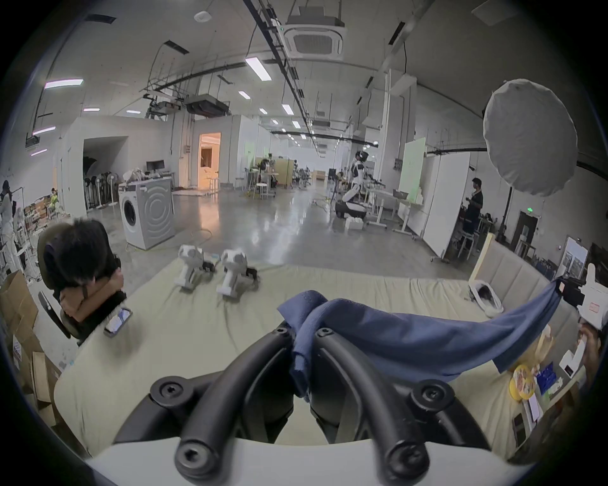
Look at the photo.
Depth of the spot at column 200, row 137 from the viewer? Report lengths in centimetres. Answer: 538.8 centimetres
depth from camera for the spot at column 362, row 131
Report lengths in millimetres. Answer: 5848 millimetres
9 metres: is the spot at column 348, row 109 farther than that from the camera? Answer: no
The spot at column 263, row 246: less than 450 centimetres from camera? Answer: yes
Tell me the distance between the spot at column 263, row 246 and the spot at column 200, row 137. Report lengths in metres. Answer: 6.189 metres
